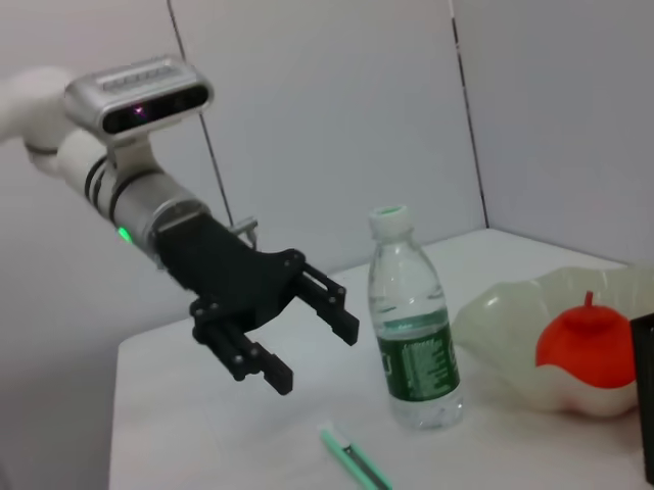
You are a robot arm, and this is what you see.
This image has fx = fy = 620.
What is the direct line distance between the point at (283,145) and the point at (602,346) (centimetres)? 56.5 centimetres
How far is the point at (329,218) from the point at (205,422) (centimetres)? 43.1 centimetres
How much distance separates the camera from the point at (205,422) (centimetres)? 58.3 centimetres
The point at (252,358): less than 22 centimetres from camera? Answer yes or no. No
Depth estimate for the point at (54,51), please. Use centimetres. 79.5 centimetres
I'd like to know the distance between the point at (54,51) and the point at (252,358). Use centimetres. 59.5 centimetres
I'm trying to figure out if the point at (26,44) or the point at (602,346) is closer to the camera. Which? The point at (602,346)
